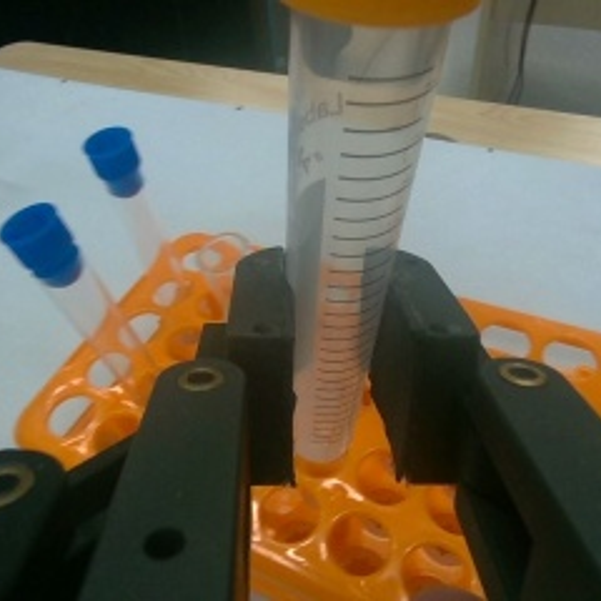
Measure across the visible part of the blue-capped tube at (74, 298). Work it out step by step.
Actual size ~ 1.4 cm
Edge pixels: (61, 309), (98, 279)
Apparent size = sqrt((98 - 61)**2 + (309 - 279)**2) = 48 px
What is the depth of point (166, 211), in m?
0.360
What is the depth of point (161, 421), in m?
0.064
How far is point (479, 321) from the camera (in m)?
0.208
